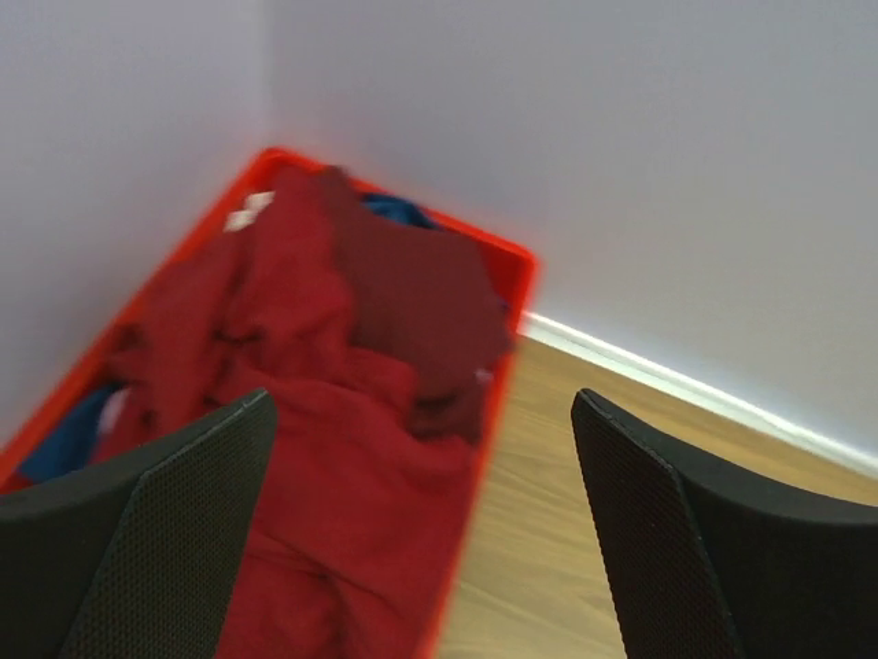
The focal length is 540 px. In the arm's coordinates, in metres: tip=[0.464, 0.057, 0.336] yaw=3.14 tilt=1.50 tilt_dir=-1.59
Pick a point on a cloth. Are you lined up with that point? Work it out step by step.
Cloth: at (364, 504)
Going straight down, the gripper lands at: (349, 552)
Gap right in the image ≈ 0.005 m
Gap up in the image ≈ 0.024 m
Image right, in the arm's axes = (cos(yaw), sin(yaw)) = (cos(3.14), sin(3.14)) = (-1.000, 0.002)
Image up, in the arm's axes = (-sin(yaw), cos(yaw)) = (-0.002, -1.000)
Move = gap right * image right + gap up * image up = 0.005 * (-1.000, 0.002) + 0.024 * (-0.002, -1.000) = (-0.005, -0.024) m
New position = tip + move = (0.464, 0.057) + (-0.005, -0.024) = (0.459, 0.033) m
Length of the move = sqrt((-0.005)^2 + (-0.024)^2) = 0.025 m
Lined up (within 0.02 m)? 0.025 >= 0.02, so no
